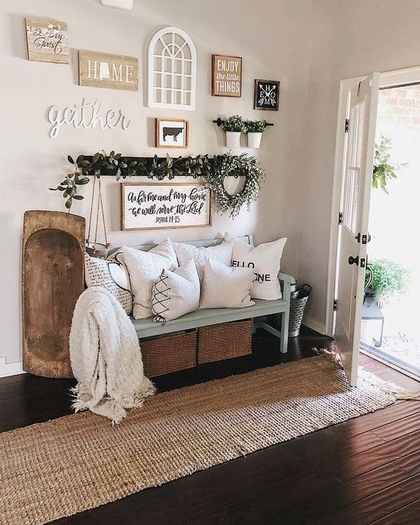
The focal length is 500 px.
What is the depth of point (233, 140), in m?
3.846
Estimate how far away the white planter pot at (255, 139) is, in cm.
392.2
